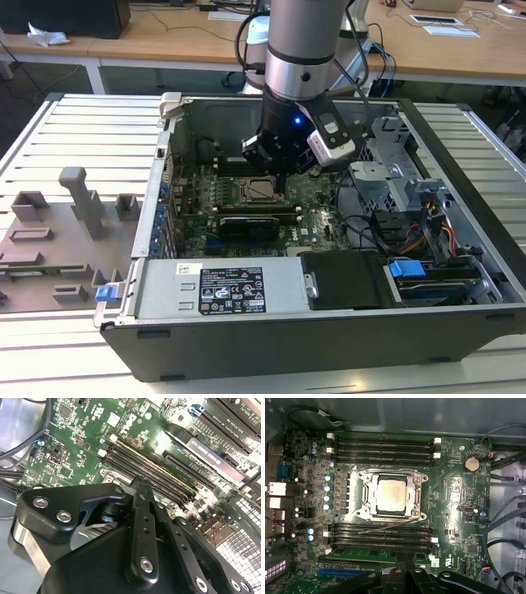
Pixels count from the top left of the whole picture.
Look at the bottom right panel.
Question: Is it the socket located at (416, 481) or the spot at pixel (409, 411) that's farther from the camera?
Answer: The socket located at (416, 481).

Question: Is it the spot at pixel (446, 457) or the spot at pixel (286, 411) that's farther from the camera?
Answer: The spot at pixel (446, 457).

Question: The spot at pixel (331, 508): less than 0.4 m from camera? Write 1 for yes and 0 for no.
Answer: 1

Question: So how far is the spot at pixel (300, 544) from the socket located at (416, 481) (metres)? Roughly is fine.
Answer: 0.19 m.

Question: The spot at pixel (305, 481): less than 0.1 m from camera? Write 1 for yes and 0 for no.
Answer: 0

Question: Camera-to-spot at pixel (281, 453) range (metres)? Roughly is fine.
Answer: 0.21 m.

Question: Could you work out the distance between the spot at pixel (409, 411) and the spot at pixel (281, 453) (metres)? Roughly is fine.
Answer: 0.17 m.

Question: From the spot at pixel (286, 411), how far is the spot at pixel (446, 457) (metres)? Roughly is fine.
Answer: 0.21 m.

